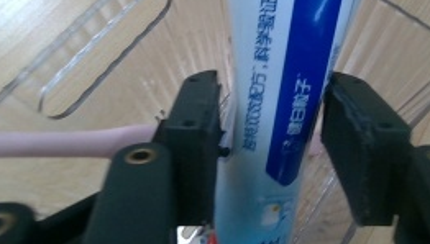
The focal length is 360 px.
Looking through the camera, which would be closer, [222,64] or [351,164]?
[351,164]

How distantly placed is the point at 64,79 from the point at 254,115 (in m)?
0.17

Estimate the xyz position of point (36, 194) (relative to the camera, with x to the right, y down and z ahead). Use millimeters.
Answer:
(-94, 38, 201)

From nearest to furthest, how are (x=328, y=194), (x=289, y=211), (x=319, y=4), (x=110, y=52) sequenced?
(x=319, y=4)
(x=289, y=211)
(x=328, y=194)
(x=110, y=52)

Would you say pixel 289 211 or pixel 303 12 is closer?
pixel 303 12

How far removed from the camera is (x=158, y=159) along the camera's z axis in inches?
2.96

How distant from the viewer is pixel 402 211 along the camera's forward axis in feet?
0.24

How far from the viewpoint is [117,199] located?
65 mm

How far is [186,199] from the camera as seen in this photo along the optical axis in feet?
0.27

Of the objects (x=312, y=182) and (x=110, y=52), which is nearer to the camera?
(x=312, y=182)

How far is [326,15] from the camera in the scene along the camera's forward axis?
0.241 feet

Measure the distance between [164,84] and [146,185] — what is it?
0.15 m

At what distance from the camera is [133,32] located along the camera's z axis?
0.770ft

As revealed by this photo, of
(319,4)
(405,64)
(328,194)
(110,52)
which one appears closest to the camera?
(319,4)

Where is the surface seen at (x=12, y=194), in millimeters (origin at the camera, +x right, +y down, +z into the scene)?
(-108, 38, 203)

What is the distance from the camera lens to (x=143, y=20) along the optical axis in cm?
23.7

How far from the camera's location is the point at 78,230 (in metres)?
0.07

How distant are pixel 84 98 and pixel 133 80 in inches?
1.20

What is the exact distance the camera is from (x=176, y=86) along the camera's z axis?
21.7cm

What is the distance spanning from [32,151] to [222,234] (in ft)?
0.18

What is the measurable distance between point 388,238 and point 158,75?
15.6 cm

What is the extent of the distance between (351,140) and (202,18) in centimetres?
17.3

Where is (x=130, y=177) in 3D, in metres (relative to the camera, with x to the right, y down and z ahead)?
(-0.016, 0.011, 0.070)
